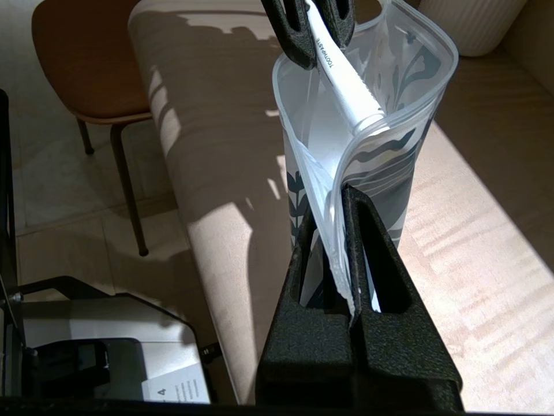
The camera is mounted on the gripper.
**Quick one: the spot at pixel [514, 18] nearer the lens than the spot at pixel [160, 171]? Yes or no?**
Yes

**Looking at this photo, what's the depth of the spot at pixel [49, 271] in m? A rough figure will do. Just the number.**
1.01

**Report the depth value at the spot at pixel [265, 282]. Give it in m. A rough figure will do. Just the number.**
0.22

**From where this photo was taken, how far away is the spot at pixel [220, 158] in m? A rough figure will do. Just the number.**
0.27

